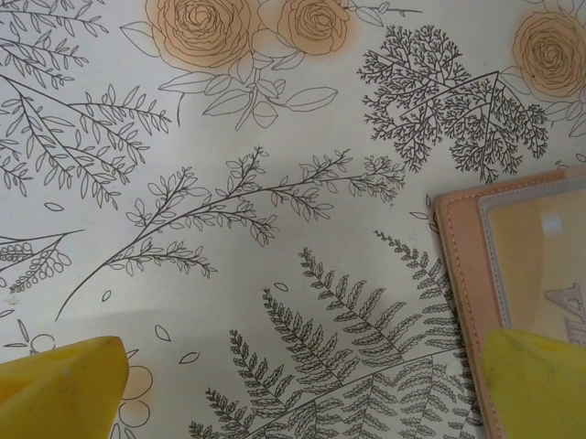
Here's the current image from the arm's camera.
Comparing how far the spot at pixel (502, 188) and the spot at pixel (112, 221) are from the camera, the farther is the spot at pixel (502, 188).
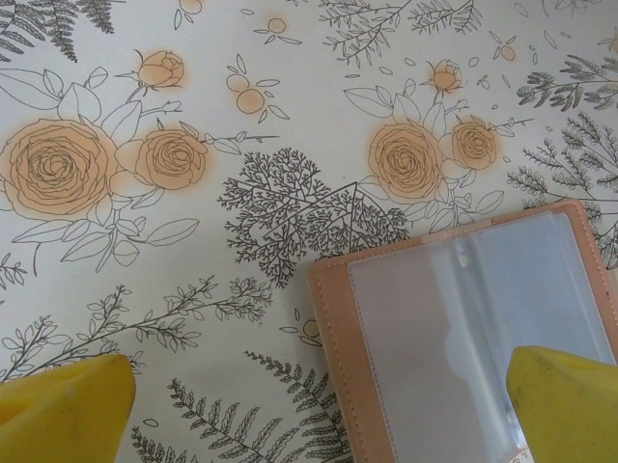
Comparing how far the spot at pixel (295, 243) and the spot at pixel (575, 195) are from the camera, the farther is the spot at pixel (575, 195).
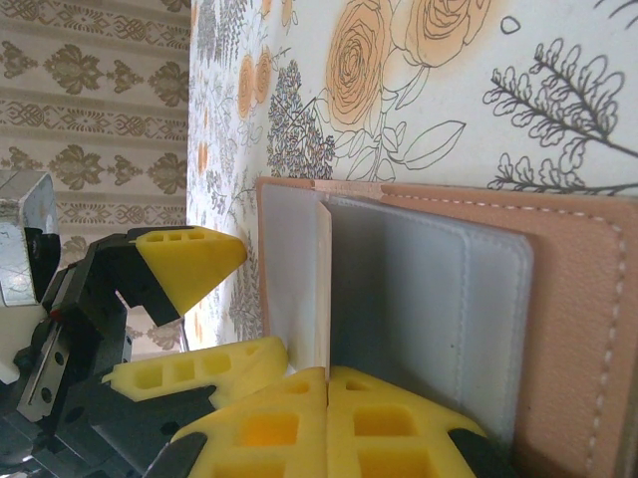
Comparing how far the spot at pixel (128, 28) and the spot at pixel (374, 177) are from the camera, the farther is the spot at pixel (128, 28).
